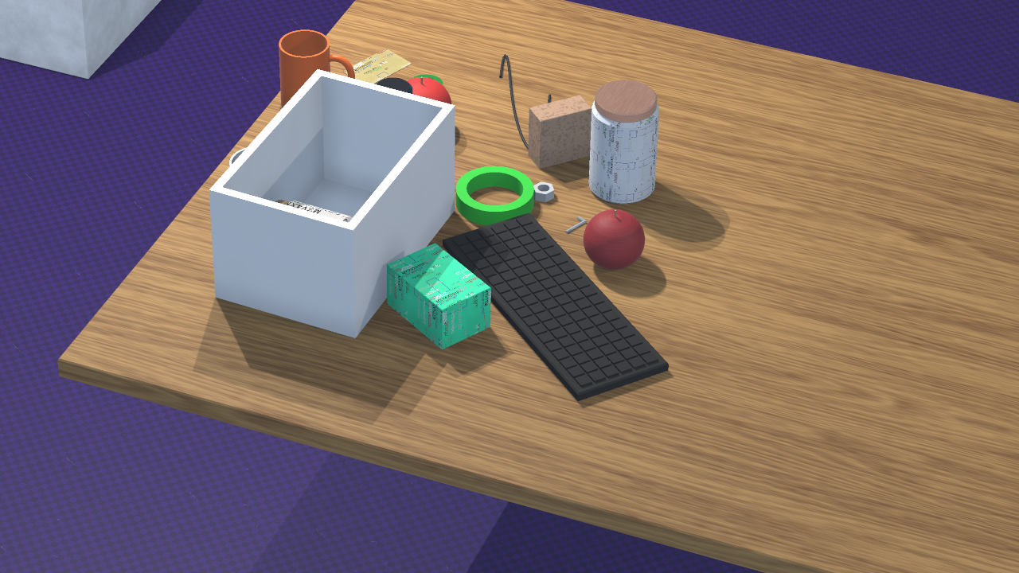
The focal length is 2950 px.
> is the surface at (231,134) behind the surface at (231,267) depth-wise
Yes.
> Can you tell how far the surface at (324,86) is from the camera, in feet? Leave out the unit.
12.8
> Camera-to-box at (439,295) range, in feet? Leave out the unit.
12.1
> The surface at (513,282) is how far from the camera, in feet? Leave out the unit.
12.4
